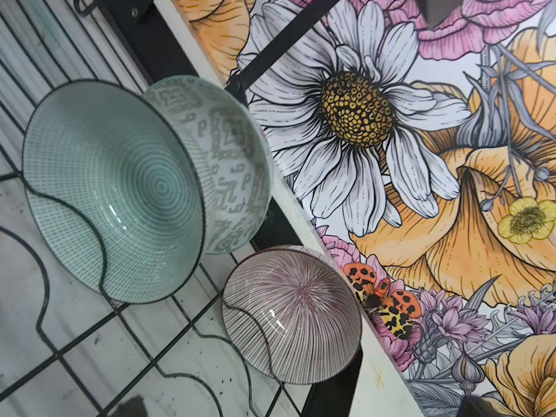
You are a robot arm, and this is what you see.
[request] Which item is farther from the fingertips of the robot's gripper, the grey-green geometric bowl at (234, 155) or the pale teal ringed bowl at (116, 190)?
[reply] the grey-green geometric bowl
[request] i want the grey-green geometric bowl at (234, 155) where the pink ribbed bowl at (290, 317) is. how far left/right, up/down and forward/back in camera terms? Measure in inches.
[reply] right: 2 inches; down: 5 inches; forward: 1 inch
